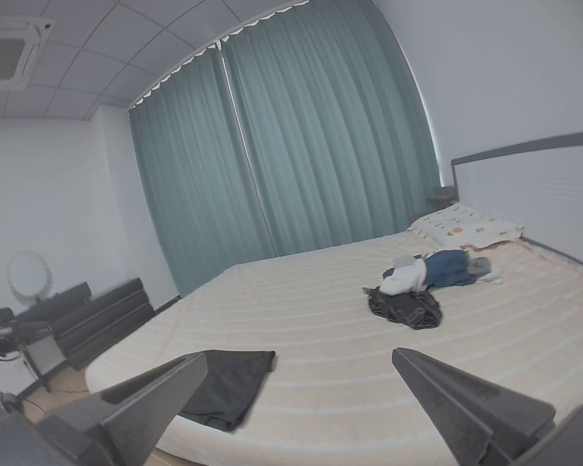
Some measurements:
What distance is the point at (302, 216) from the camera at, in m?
1.971
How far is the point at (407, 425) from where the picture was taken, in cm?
22.5
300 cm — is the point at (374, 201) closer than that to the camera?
Yep
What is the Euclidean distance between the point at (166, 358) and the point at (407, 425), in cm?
76.6
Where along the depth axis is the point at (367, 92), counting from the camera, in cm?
157.0
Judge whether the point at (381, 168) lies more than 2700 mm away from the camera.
Nope
